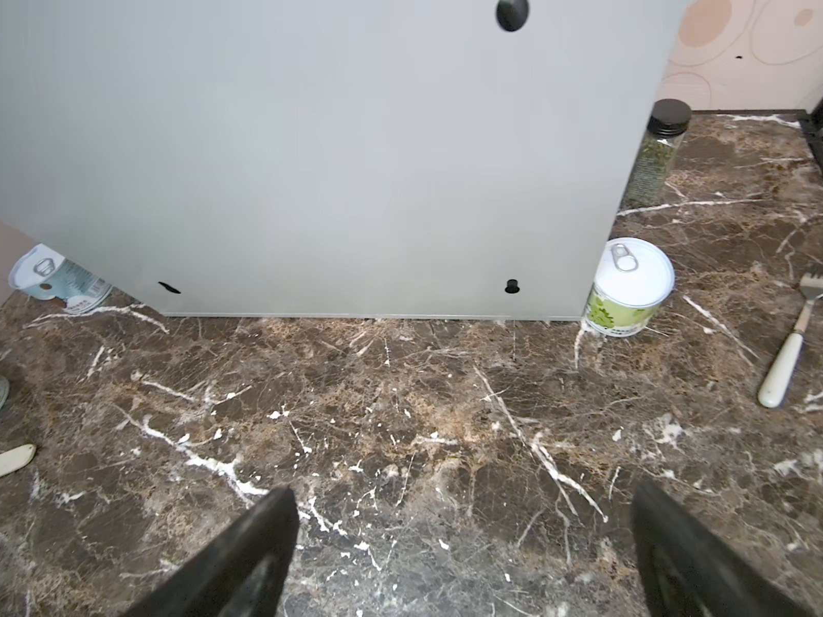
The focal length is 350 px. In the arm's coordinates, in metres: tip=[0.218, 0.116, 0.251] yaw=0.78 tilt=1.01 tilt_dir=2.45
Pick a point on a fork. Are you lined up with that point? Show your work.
Fork: pixel (797, 330)
Where the gripper would land, going straight down: (501, 517)
Gap right in the picture ≈ 0.299 m
Gap up in the picture ≈ 0.147 m
Picture right, in the arm's axes = (cos(yaw), sin(yaw)) = (cos(0.78), sin(0.78)) = (0.711, 0.703)
Picture up, in the arm's axes = (-sin(yaw), cos(yaw)) = (-0.703, 0.711)
Move = gap right × picture right + gap up × picture up = 0.299 × (0.711, 0.703) + 0.147 × (-0.703, 0.711) = (0.109, 0.315) m
New position = tip + move = (0.218, 0.116) + (0.109, 0.315) = (0.327, 0.431) m
Distance to move = √(0.109² + 0.315²) = 0.333 m
Lined up (within 0.02 m)? 0.333 ≥ 0.02, so no
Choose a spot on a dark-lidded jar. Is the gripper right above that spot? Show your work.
Dark-lidded jar: pixel (660, 150)
Where the gripper would land, going straight down: (501, 517)
Gap right in the picture ≈ 0.198 m
Gap up in the picture ≈ 0.325 m
Picture right, in the arm's axes = (cos(yaw), sin(yaw)) = (cos(0.78), sin(0.78)) = (0.711, 0.703)
Picture up, in the arm's axes = (-sin(yaw), cos(yaw)) = (-0.703, 0.711)
Move = gap right × picture right + gap up × picture up = 0.198 × (0.711, 0.703) + 0.325 × (-0.703, 0.711) = (-0.088, 0.370) m
New position = tip + move = (0.218, 0.116) + (-0.088, 0.370) = (0.130, 0.486) m
Distance to move = √((-0.088)² + 0.370²) = 0.380 m
Lined up (within 0.02 m)? 0.380 ≥ 0.02, so no
